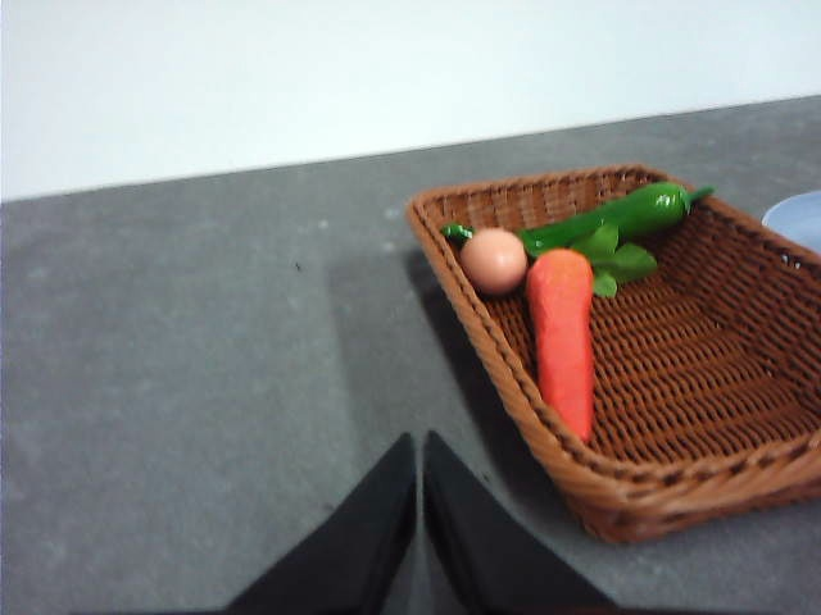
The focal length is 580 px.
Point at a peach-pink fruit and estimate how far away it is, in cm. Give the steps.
Location: (494, 260)
Edge pixels: (471, 237), (518, 285)
Span in the image = sqrt((518 - 471)^2 + (285 - 237)^2) = 67 px
Actual span ≈ 4.4 cm
Depth = focal length * actual span / span in the image = 580 * 4.4 / 67 = 38.1 cm
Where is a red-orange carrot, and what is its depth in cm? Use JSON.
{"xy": [565, 338], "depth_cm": 29.6}
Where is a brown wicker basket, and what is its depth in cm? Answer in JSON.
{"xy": [719, 372], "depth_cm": 31.5}
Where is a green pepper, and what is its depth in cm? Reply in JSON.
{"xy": [616, 218], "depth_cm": 39.1}
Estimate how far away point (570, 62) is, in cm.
73.1
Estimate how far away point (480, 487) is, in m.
0.10
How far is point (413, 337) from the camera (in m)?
0.38
